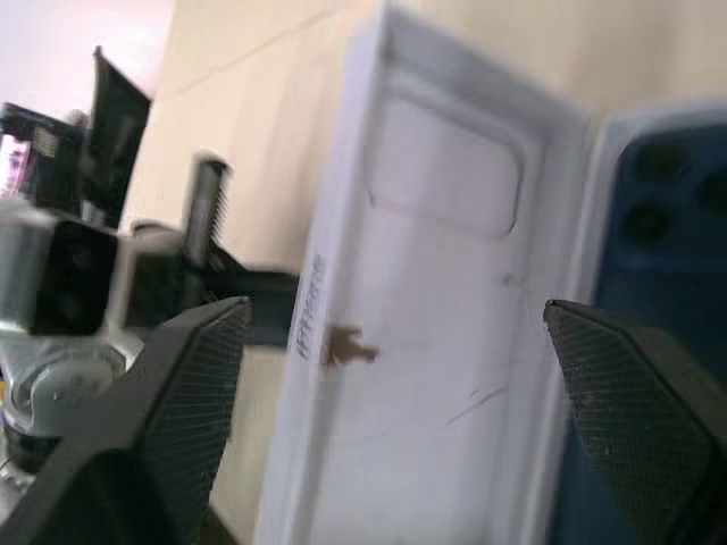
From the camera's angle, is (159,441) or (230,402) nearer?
(159,441)

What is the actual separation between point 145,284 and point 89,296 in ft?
0.08

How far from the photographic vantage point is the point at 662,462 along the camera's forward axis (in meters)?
0.06

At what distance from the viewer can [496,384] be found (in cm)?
15.7

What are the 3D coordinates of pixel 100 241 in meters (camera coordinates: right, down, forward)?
(-0.094, -0.011, 0.162)

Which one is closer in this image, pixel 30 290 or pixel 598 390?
pixel 598 390

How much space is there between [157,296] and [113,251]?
28 millimetres

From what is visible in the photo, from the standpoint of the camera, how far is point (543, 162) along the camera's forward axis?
6.43 inches

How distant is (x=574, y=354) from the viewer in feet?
0.30

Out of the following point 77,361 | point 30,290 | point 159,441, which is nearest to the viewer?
point 159,441

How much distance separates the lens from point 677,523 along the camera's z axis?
0.204ft

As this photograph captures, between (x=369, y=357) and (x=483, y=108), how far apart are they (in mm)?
92

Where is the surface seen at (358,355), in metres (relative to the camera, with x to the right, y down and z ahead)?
(0.000, 0.025, 0.135)

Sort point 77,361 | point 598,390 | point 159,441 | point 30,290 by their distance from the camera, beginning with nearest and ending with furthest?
point 159,441 → point 598,390 → point 30,290 → point 77,361

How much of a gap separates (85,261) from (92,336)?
0.03 metres

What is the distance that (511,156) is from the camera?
15.8 centimetres

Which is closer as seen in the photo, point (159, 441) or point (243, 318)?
point (159, 441)

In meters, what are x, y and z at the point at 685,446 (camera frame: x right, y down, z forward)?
(0.045, 0.024, 0.060)

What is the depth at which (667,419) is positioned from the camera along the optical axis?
6.3 centimetres

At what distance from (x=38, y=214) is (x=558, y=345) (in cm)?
16.3

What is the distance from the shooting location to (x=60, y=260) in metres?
0.15

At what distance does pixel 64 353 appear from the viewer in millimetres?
213
